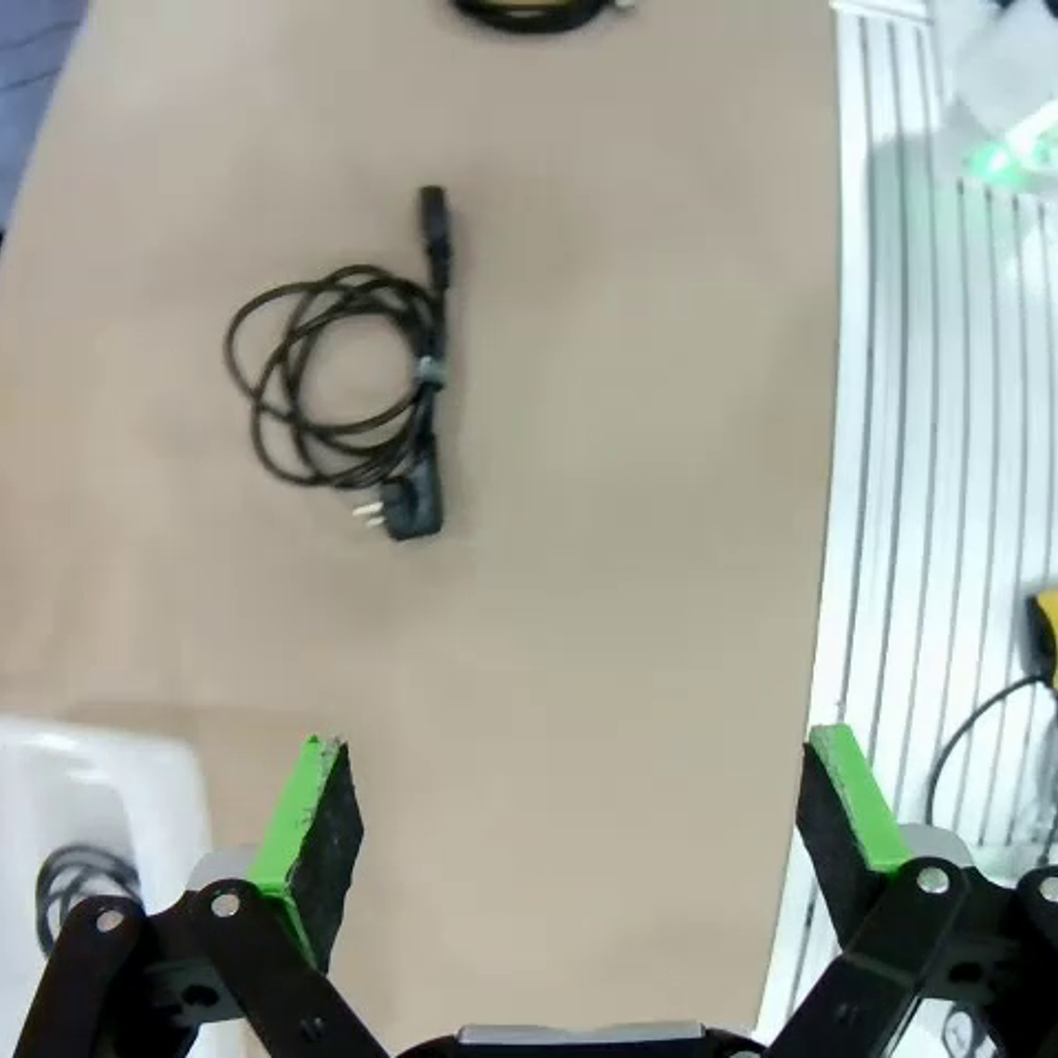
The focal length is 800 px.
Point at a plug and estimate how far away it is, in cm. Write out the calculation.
Pixel: (408, 508)
Endpoints: (394, 475), (442, 520)
Size in pixels = √((442 - 394)² + (520 - 475)²) = 66 px
Physical size ≈ 3.7 cm
Depth = focal length × physical size / size in pixels = 800 × 3.7 / 66 = 44.8 cm
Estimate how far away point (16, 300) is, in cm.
46.0
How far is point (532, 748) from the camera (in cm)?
45.3
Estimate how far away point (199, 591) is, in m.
0.454
